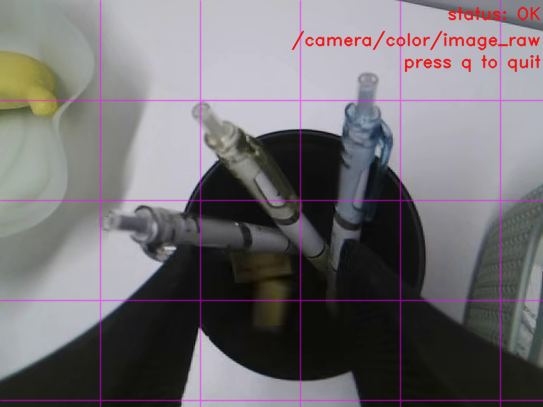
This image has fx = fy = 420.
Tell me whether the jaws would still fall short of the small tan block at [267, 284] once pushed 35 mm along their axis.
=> yep
